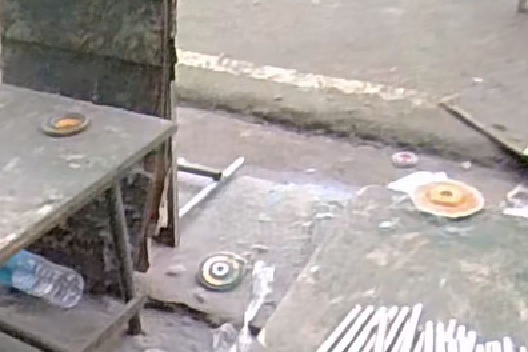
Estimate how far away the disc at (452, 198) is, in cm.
98.5
